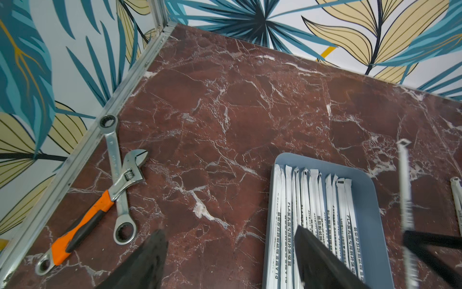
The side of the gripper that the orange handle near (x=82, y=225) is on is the left.
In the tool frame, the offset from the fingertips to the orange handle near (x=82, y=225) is 222 mm to the left, 124 mm down and 102 mm forward.
